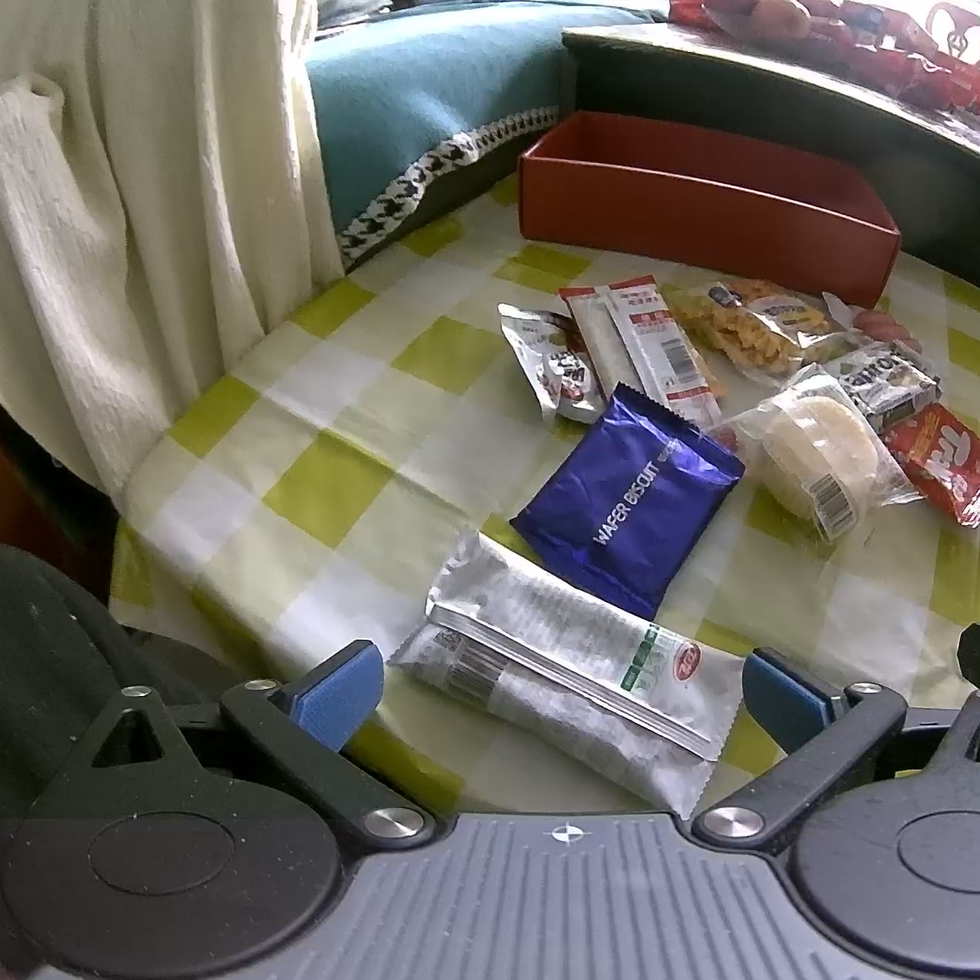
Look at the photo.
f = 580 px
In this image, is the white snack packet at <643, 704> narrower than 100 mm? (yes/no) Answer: yes
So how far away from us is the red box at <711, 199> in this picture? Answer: 350 mm.
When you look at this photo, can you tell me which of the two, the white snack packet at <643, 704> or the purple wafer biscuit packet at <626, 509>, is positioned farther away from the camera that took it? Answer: The purple wafer biscuit packet, by depth.
